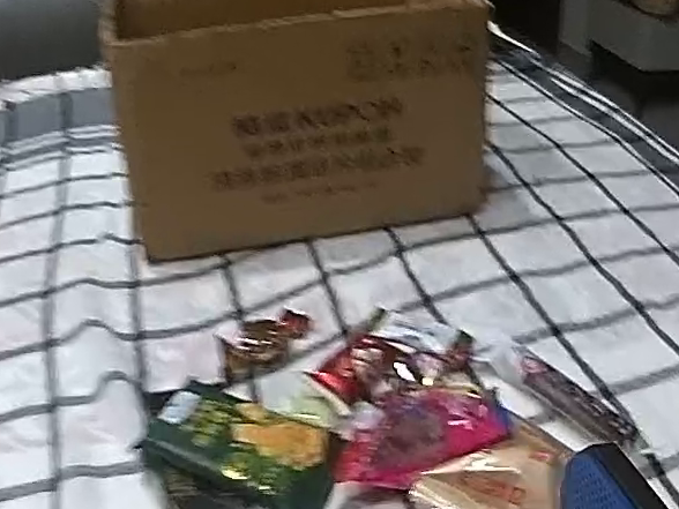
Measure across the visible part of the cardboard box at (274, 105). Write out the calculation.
Actual size ~ 22.4 cm
Endpoints: (118, 128), (484, 75)
Size in pixels = sqrt((484 - 118)**2 + (128 - 75)**2) = 370 px
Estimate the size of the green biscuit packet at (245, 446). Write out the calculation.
Actual size ~ 8.5 cm
Endpoints: (160, 408), (332, 485)
Size in pixels = sqrt((332 - 160)**2 + (485 - 408)**2) = 188 px
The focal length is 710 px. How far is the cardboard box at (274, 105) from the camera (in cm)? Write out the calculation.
Distance = focal length * actual size / size in pixels = 710 * 22.4 / 370 = 43.0 cm
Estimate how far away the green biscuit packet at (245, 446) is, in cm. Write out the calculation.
Distance = focal length * actual size / size in pixels = 710 * 8.5 / 188 = 32.1 cm
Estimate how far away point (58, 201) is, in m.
0.545
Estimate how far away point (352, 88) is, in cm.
40.9
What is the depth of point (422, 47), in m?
0.402
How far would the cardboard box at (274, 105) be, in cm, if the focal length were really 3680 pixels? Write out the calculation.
Distance = focal length * actual size / size in pixels = 3680 * 22.4 / 370 = 222.8 cm
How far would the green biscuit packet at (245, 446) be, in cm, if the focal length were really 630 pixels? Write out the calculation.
Distance = focal length * actual size / size in pixels = 630 * 8.5 / 188 = 28.5 cm
